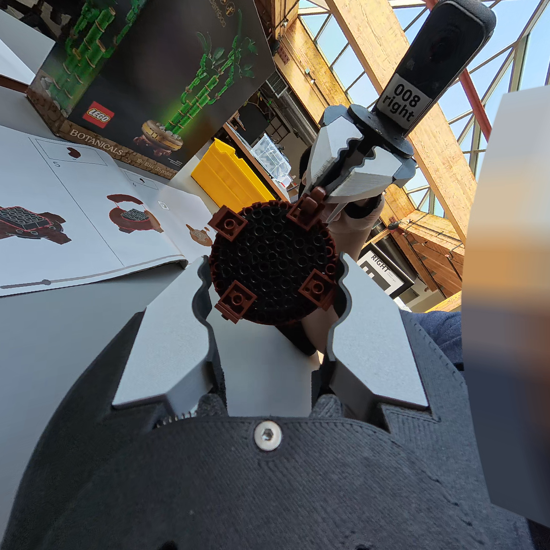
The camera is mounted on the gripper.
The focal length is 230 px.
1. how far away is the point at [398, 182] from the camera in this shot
The point at [398, 182] sits about 6.8 inches away.
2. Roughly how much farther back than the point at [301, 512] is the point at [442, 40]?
I'd say 5.1 inches.
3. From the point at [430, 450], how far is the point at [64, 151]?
They're about 14.4 inches apart.
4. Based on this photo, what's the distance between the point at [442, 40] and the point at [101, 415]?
Straight line: 11.4 inches.
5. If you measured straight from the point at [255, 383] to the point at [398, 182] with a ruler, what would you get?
Best guess: 9.8 inches.
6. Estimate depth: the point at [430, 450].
I'd say 2.0 inches.
